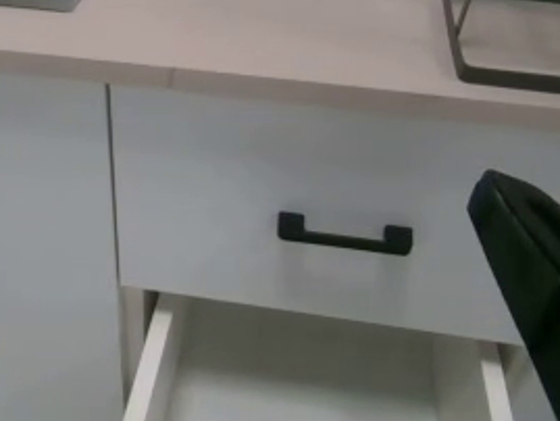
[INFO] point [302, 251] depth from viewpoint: 57.2 centimetres
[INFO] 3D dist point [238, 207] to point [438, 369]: 36.7 centimetres
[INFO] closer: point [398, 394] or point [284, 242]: Point [284, 242]
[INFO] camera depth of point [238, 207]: 54.7 centimetres
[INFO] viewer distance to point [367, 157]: 51.3 centimetres
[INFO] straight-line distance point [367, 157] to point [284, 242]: 10.4 centimetres
